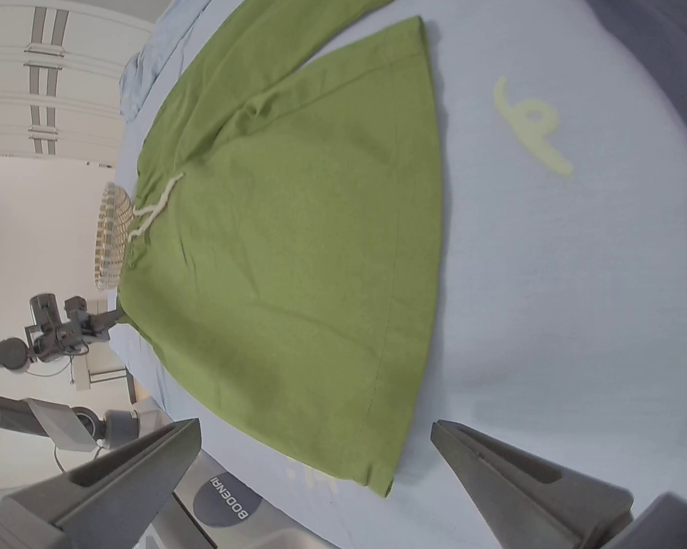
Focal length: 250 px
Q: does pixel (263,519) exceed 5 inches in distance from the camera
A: yes
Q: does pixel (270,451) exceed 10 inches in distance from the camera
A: no
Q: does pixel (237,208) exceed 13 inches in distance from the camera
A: no
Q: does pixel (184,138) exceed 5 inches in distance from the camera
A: yes
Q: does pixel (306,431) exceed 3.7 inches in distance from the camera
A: yes
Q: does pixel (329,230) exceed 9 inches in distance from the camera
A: no
